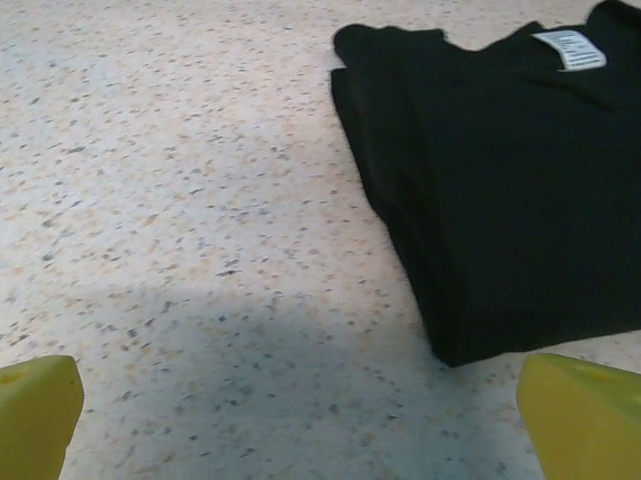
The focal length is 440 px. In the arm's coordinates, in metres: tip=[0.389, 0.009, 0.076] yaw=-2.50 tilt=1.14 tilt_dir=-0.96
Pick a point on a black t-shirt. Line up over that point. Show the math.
Black t-shirt: pixel (493, 188)
Where the gripper would land: (282, 443)
Offset right in the image ~ 0.067 m
Offset up in the image ~ 0.068 m
Image right, in the arm's axes = (cos(yaw), sin(yaw)) = (cos(-2.50), sin(-2.50)) = (-0.801, -0.598)
Image up, in the arm's axes = (-sin(yaw), cos(yaw)) = (0.598, -0.801)
Move = offset right * image right + offset up * image up = 0.067 * (-0.801, -0.598) + 0.068 * (0.598, -0.801) = (-0.013, -0.095) m
Goal = tip + move = (0.389, 0.009) + (-0.013, -0.095) = (0.376, -0.086) m
Distance to move = sqrt((-0.013)**2 + (-0.095)**2) = 0.096 m
Already lined up (within 0.02 m)? 0.096 >= 0.02, so no
